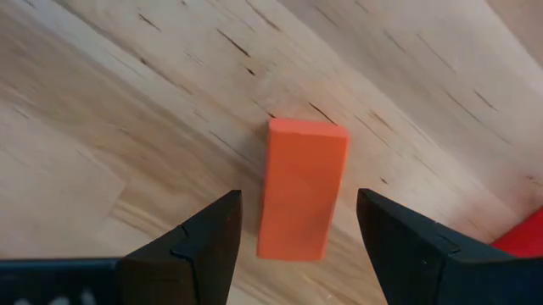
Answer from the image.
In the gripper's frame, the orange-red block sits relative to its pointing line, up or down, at 0.7 cm up.
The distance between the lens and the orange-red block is 10.4 cm.
